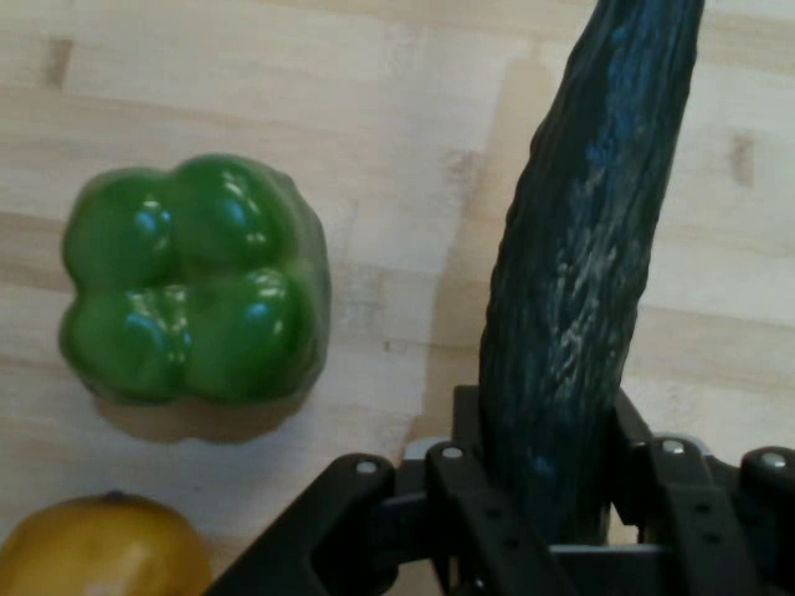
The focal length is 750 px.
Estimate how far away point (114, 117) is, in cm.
26.8
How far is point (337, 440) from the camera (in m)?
0.235
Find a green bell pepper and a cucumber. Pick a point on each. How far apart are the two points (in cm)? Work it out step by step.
Green bell pepper: at (191, 299), depth ≈ 17.4 cm
Cucumber: at (584, 248), depth ≈ 14.8 cm
Difference across the image ≈ 8.5 cm
Depth difference = 17.4 − 14.8 = 2.6 cm
Straight-line distance = √(difference across the image² + depth difference²) = √(8.5² + 2.6²) = 8.9 cm
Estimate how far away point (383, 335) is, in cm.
24.5
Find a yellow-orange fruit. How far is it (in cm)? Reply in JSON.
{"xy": [99, 546], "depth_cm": 18.3}
